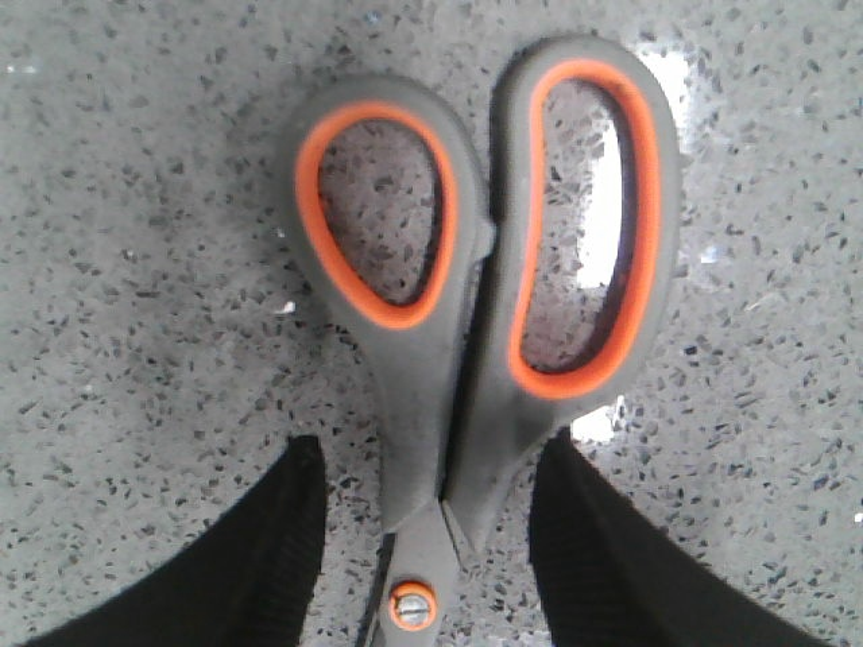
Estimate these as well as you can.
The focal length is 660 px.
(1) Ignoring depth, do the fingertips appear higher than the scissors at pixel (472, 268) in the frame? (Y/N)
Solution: N
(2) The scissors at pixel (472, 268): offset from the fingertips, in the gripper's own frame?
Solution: 0.009 m to the right, then 0.031 m up, then 0.028 m forward
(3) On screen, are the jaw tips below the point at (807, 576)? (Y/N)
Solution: N
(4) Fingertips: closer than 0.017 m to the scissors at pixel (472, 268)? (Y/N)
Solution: N
